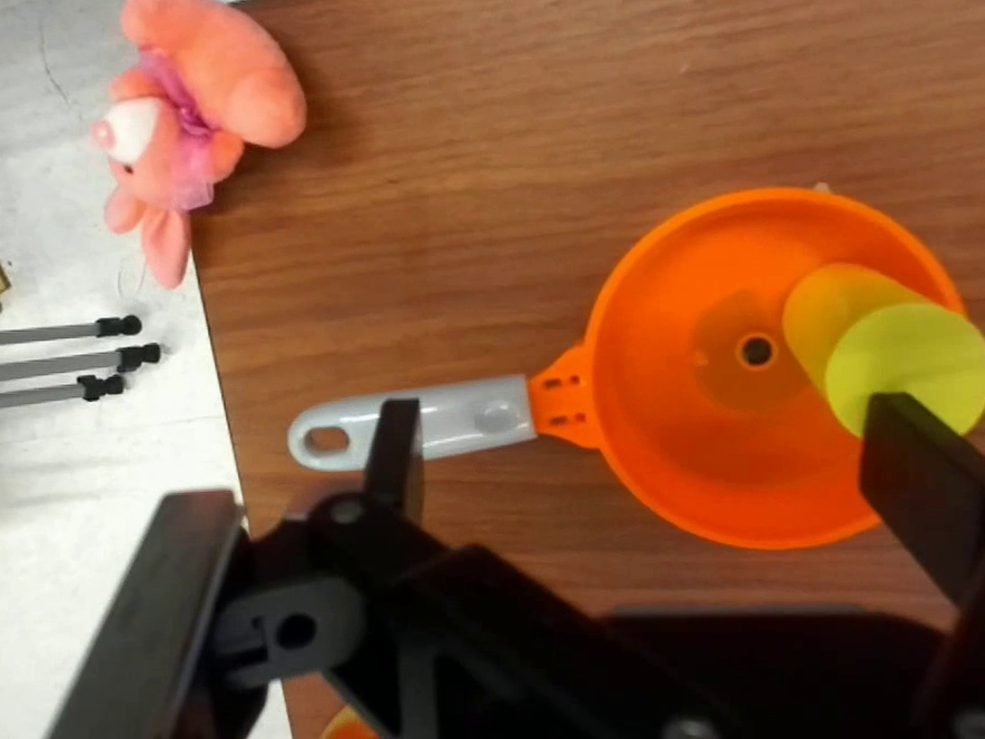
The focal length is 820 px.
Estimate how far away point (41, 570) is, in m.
1.333
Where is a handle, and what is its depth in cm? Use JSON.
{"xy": [478, 417], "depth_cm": 22.5}
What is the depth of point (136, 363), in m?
1.164
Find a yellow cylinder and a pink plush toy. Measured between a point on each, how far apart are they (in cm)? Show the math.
Yellow cylinder: pixel (878, 342), depth ≈ 15.0 cm
Pink plush toy: pixel (205, 97), depth ≈ 22.6 cm
Gap across the image ≈ 16.5 cm
Depth gap = 22.6 - 15.0 = 7.6 cm
Distance = √(gap across the image² + depth gap²) = √(16.5² + 7.6²) = 18.2 cm
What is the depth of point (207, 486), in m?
1.214
